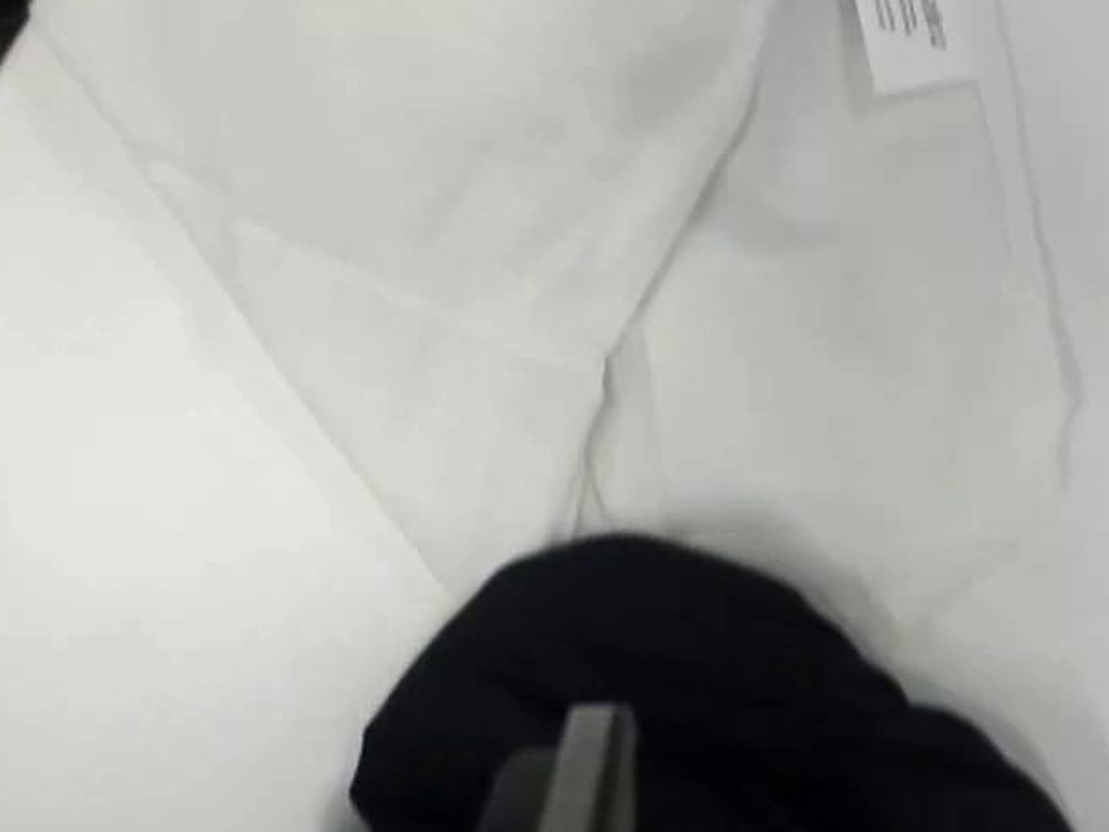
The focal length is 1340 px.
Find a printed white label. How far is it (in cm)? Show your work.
Position in the image: (922, 61)
Opposite edges: (861, 25), (951, 5)
Span in the image = sqrt((951 - 861)^2 + (25 - 5)^2) = 92 px
Actual span: about 3.0 cm
Distance = focal length * actual span / span in the image = 1340 * 3.0 / 92 = 43.7 cm
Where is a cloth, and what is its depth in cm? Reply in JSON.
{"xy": [425, 128], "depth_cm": 38.2}
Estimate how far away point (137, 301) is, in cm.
38.9
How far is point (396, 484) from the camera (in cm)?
40.8
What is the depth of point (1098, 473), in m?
0.453
